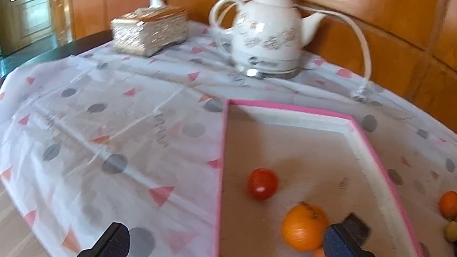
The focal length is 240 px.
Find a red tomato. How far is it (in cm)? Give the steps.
Pixel: (263, 183)
Endpoints: (259, 199), (266, 168)
Span in pixels = √((266 − 259)² + (199 − 168)²) = 32 px
True span ≈ 2.9 cm
Depth = focal length × true span / span in pixels = 240 × 2.9 / 32 = 21.8 cm
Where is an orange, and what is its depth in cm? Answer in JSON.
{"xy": [306, 221], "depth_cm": 17.2}
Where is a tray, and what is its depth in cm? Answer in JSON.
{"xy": [325, 163], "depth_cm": 27.2}
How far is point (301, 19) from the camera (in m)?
0.405
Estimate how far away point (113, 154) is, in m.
0.252
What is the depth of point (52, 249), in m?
0.181
